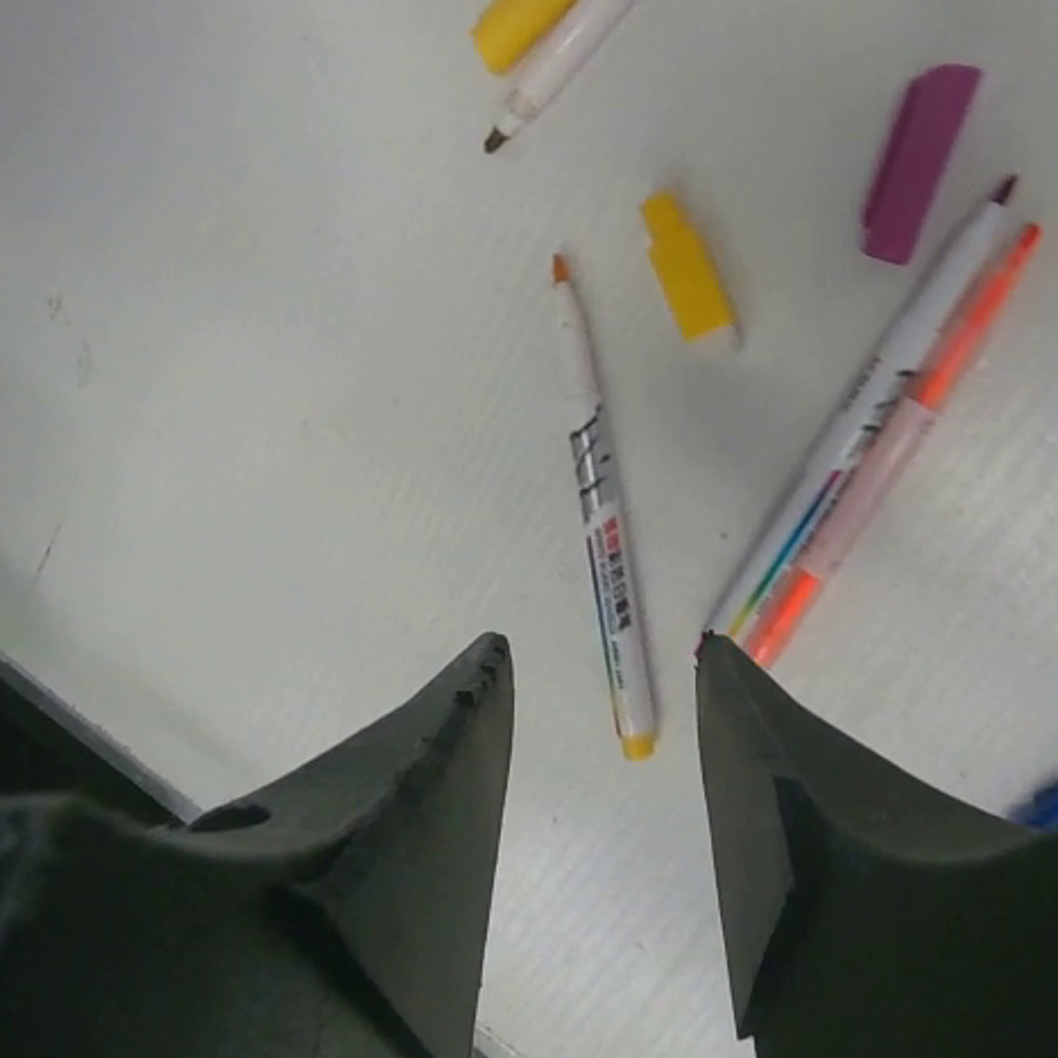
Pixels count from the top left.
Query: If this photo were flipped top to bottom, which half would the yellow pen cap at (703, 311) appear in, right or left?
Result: right
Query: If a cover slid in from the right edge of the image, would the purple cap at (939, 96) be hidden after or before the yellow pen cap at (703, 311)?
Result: before
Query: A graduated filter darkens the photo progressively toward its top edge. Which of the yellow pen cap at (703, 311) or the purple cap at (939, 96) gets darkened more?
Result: the purple cap
